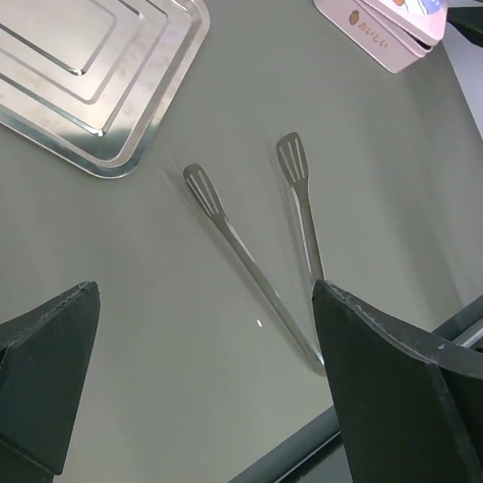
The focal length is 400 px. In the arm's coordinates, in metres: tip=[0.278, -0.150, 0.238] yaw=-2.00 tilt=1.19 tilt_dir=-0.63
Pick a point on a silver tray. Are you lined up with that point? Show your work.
Silver tray: at (80, 71)
Spot straight below the gripper: (97, 325)
Gap right in the picture ≈ -0.036 m
Gap up in the picture ≈ 0.239 m
Picture right, in the arm's axes = (cos(yaw), sin(yaw)) = (cos(-2.00), sin(-2.00)) = (-0.416, -0.909)
Picture up, in the arm's axes = (-sin(yaw), cos(yaw)) = (0.909, -0.416)
Move = gap right * picture right + gap up * picture up = -0.036 * (-0.416, -0.909) + 0.239 * (0.909, -0.416) = (0.232, -0.067) m
New position = tip + move = (0.278, -0.150) + (0.232, -0.067) = (0.510, -0.217) m
Length of the move = sqrt(0.232^2 + (-0.067)^2) = 0.241 m
Lined up (within 0.02 m)? 0.241 >= 0.02, so no
